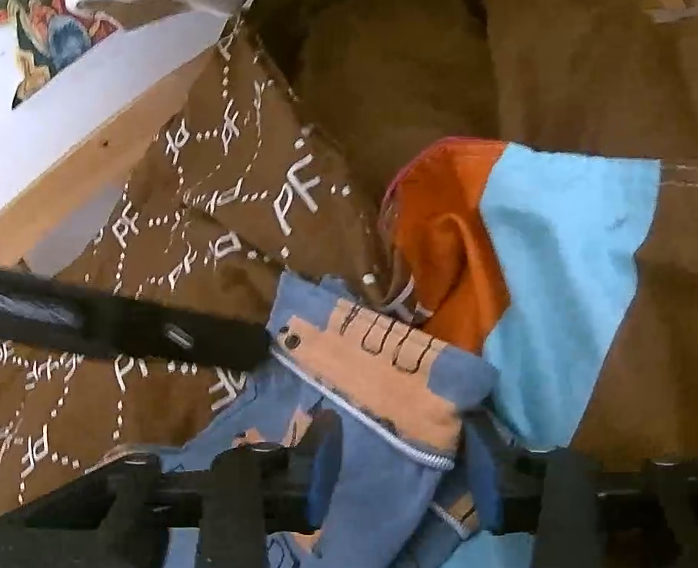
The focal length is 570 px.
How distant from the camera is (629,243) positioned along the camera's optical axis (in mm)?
121

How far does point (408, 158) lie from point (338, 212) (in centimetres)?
4.0

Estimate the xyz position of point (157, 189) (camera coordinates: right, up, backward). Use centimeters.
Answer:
(-16.6, 8.1, -47.3)

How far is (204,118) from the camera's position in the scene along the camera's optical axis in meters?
0.426

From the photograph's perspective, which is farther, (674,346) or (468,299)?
(468,299)

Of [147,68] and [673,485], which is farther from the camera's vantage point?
[147,68]

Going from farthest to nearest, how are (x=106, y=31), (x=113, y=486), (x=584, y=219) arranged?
(x=106, y=31)
(x=584, y=219)
(x=113, y=486)

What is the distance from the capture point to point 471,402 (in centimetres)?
13.3

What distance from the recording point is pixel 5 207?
536mm

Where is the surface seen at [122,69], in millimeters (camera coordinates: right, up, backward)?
(-255, 235, -572)

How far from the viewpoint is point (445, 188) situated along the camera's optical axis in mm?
189

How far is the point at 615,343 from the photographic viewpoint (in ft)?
0.393

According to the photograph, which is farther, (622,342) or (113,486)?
(622,342)

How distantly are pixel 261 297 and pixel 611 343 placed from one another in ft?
0.617

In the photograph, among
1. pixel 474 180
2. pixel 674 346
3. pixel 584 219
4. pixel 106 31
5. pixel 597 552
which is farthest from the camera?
pixel 106 31

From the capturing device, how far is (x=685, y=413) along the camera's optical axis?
0.102 meters

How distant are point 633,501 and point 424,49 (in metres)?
0.297

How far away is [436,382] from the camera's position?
0.458 feet

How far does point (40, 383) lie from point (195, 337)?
0.328m

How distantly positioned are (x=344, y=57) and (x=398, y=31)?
1.48 inches

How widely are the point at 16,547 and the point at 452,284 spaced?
6.27 inches

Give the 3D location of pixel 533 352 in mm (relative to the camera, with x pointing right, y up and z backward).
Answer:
(50, -19, -150)

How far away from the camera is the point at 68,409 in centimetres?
33.3
